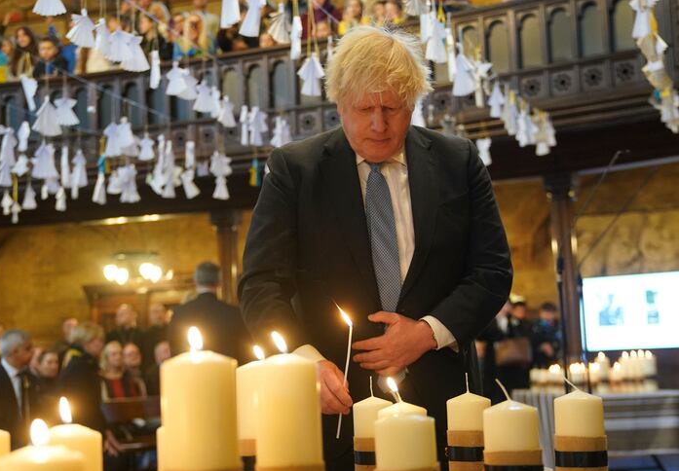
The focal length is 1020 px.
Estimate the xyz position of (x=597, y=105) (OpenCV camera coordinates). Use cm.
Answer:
(274, -138, 1093)

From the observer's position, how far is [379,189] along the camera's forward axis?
2.50m

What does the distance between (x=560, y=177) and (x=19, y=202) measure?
748cm

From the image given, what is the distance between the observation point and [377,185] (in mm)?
2508

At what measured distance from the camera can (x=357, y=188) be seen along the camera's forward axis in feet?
8.16

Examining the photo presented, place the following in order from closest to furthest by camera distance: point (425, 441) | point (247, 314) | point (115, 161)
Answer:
point (425, 441), point (247, 314), point (115, 161)

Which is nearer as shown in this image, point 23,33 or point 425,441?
point 425,441

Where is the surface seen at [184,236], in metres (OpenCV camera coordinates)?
(-2.62, 0.02, 17.30)

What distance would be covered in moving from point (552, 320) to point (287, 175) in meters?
8.98

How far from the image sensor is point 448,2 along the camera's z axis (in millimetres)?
12190

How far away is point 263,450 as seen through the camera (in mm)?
1138

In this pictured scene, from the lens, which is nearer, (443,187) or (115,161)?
(443,187)

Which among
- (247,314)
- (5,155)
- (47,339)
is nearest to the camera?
(247,314)

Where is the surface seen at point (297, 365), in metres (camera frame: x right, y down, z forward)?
(-0.05, 0.14, 1.12)

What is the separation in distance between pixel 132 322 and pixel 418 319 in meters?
11.0

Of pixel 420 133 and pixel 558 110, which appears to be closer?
pixel 420 133

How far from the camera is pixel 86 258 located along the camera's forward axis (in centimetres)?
1793

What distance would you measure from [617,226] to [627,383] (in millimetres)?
6122

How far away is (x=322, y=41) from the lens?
12271 mm

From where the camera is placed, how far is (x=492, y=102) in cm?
942

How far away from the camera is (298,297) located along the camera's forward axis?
2.52 metres

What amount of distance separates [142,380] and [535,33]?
577 cm

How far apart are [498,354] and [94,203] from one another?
7333 millimetres
